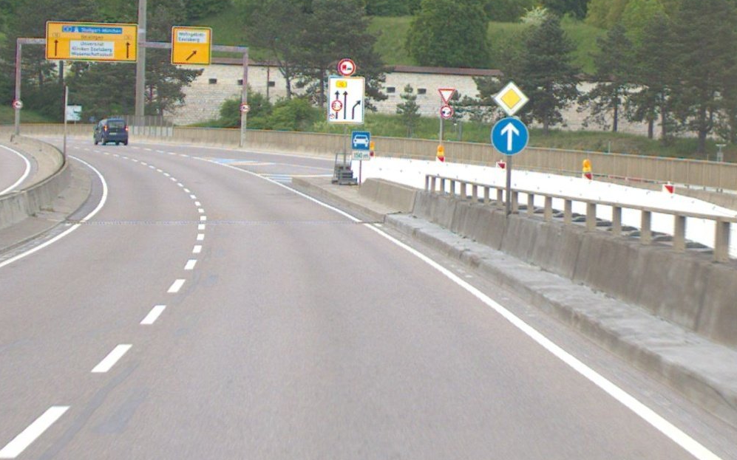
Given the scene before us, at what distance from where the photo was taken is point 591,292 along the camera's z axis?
27493 mm

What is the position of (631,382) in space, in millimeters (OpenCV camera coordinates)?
(1901, 1096, 18310)

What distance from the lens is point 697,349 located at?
19394 millimetres

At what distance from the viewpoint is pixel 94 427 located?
1516 centimetres

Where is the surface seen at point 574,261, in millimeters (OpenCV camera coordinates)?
(2687, 413, 33132)

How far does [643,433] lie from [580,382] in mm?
3405

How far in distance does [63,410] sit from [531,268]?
17.1 m

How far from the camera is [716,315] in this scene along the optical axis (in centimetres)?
2151

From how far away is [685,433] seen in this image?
14.9m

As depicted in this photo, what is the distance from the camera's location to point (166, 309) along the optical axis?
26602 mm

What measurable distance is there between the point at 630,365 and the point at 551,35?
20333 millimetres

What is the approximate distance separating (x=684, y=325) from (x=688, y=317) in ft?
2.07

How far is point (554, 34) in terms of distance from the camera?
3993 cm

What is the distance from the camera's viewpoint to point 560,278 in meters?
30.3

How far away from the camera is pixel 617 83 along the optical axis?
1568 inches

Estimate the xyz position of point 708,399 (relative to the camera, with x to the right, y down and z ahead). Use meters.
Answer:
(2.30, 1.14, 17.10)
